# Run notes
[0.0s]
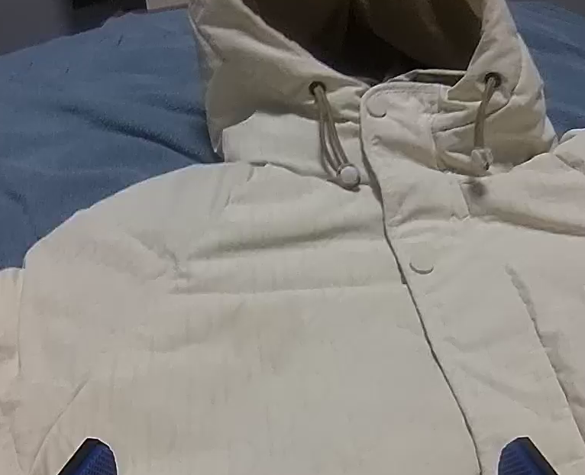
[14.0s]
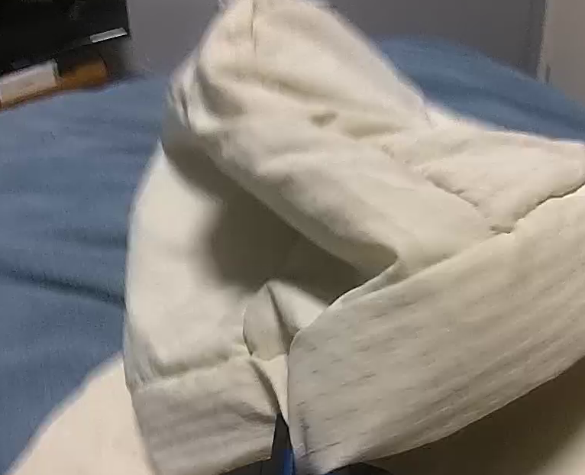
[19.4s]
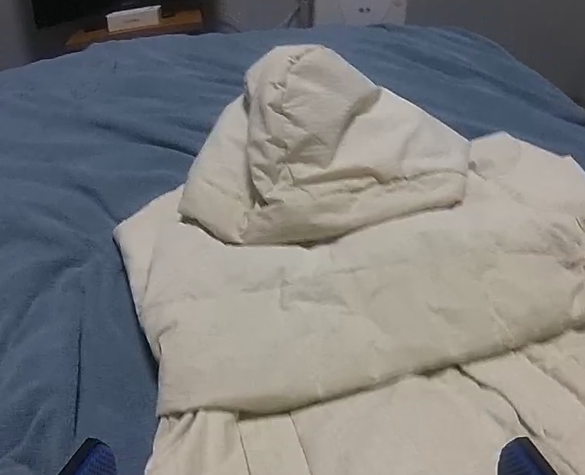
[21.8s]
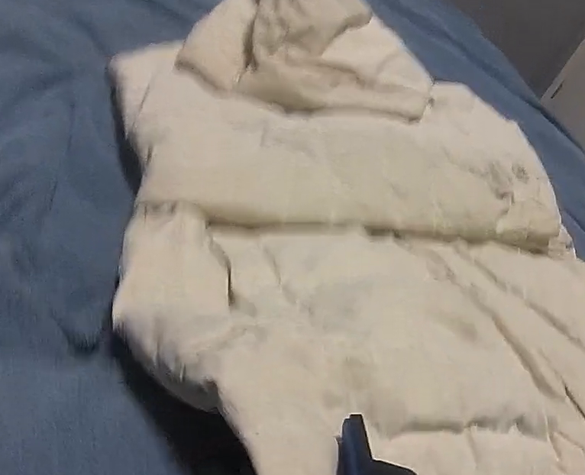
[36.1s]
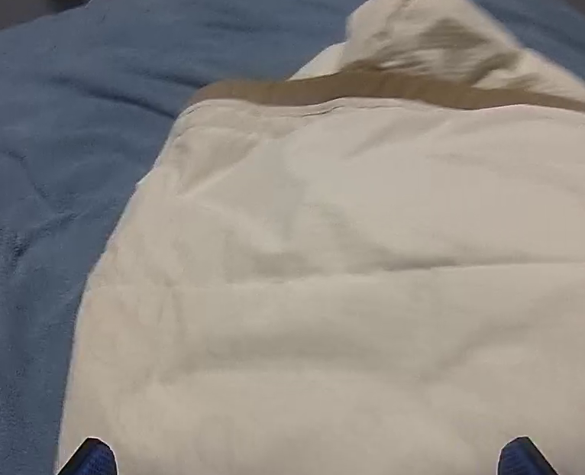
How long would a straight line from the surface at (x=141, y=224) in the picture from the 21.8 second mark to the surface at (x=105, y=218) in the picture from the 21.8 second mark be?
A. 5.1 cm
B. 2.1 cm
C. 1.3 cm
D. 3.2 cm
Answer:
A.
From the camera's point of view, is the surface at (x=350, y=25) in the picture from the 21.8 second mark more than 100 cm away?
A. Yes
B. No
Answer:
B.
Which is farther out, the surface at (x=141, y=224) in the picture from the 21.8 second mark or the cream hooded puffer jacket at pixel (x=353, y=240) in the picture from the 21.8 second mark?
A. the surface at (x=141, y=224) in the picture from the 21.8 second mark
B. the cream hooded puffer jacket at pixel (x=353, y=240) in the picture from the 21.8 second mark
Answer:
B.
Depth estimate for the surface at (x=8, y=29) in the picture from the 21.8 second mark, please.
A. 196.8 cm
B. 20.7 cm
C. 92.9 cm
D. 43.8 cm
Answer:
D.
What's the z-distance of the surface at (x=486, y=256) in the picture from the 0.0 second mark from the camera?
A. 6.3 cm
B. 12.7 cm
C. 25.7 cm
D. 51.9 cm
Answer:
C.
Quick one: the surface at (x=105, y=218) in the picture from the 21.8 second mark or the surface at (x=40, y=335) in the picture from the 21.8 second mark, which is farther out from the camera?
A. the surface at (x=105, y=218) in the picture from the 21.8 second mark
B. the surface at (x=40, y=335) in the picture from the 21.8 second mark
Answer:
A.
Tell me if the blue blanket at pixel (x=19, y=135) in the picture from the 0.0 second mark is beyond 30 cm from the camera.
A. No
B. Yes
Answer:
B.
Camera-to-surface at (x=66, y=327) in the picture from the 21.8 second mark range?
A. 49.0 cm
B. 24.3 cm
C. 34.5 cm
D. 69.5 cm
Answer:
B.
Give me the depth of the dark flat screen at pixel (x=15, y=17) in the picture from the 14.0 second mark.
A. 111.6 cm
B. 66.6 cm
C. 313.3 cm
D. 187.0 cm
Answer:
A.
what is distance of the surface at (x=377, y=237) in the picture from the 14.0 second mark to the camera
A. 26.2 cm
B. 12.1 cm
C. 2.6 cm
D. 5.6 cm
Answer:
B.
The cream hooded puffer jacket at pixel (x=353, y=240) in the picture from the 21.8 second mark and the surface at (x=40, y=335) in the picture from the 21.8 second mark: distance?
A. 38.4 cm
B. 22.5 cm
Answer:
B.
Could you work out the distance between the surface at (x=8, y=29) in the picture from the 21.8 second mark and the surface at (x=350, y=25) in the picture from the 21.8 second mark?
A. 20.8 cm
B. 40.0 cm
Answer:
B.
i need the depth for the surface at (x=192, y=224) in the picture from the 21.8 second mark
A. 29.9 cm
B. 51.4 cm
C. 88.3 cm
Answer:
A.
